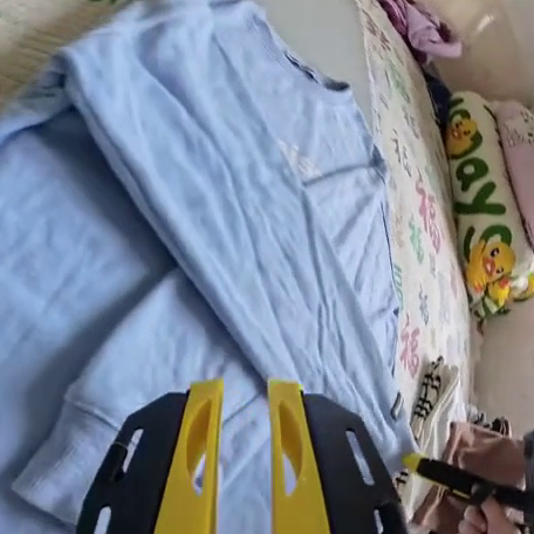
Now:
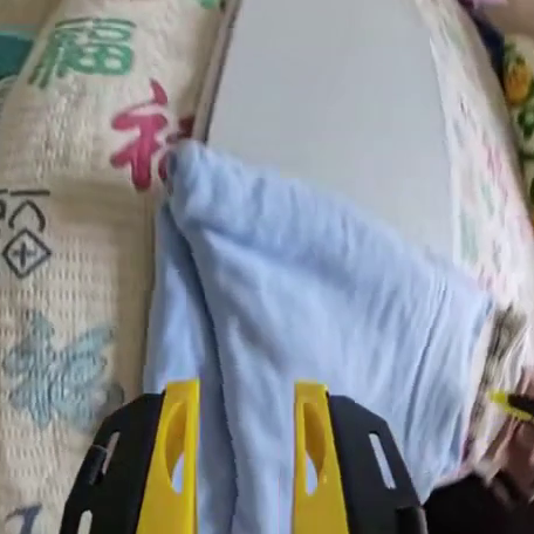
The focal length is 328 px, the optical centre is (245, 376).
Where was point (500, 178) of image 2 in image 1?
[432, 227]
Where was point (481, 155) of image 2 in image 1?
[414, 200]
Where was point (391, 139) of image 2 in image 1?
[296, 158]
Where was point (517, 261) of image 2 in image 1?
[446, 313]
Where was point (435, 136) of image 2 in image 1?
[357, 166]
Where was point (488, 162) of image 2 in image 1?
[421, 209]
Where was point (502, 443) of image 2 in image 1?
[431, 507]
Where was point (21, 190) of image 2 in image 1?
out of view
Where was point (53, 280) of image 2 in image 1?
out of view
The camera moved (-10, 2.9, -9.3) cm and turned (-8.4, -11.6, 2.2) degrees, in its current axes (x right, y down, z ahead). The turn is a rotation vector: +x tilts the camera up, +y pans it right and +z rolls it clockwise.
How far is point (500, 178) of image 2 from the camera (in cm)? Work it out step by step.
Match in image 1: (432, 227)
Lens distortion: too large to triangulate
Depth by eye ≈ 75.3 cm
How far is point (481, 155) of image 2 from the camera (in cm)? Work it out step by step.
Match in image 1: (414, 200)
Lens distortion: too large to triangulate
Depth by eye ≈ 65.3 cm
